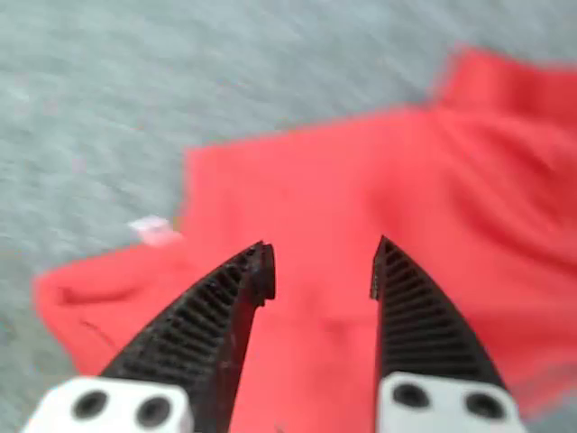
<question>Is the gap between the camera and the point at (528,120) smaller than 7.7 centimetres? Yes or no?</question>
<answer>No.</answer>
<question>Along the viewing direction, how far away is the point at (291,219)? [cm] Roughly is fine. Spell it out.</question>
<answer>Twenty centimetres.</answer>
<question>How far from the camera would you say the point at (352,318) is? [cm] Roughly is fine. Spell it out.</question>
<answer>Twenty centimetres.</answer>
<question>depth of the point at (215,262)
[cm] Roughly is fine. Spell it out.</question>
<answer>Twenty centimetres.</answer>
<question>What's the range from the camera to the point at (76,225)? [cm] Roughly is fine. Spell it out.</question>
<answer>Twenty-one centimetres.</answer>
